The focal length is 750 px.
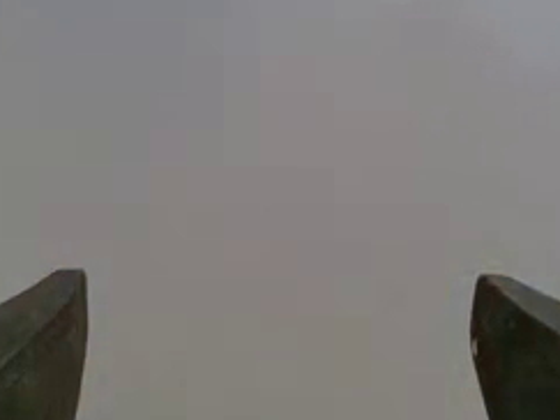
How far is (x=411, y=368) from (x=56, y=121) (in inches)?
5.42

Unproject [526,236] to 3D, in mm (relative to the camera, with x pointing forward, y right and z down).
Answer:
(275, 86, 9)

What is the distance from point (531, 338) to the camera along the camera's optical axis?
9.0cm

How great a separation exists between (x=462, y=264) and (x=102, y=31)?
150mm

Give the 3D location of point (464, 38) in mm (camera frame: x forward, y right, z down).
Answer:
(317, 75, -71)

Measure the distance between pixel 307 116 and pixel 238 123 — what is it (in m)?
0.027

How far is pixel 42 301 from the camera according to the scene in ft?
0.308

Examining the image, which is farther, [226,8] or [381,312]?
[226,8]

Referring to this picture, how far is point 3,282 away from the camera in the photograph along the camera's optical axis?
20.9 centimetres

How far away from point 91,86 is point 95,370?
0.325 ft

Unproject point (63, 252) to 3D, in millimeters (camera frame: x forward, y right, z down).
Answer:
(219, -65, 13)

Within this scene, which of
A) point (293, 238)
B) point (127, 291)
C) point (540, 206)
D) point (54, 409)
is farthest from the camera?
point (540, 206)

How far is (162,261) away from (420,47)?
14.6 centimetres

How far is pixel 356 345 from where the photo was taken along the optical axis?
234mm

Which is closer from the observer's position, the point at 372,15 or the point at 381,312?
the point at 381,312

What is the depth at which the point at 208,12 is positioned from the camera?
283 millimetres

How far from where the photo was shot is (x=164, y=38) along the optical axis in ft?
0.888

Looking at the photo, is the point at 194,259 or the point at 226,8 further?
the point at 226,8

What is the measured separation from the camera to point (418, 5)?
319 millimetres

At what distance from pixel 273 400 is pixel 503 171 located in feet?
0.423

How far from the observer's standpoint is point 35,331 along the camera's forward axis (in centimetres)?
8.5

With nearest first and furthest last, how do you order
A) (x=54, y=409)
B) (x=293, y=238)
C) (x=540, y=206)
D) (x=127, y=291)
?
(x=54, y=409)
(x=127, y=291)
(x=293, y=238)
(x=540, y=206)

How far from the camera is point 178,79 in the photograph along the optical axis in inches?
10.36
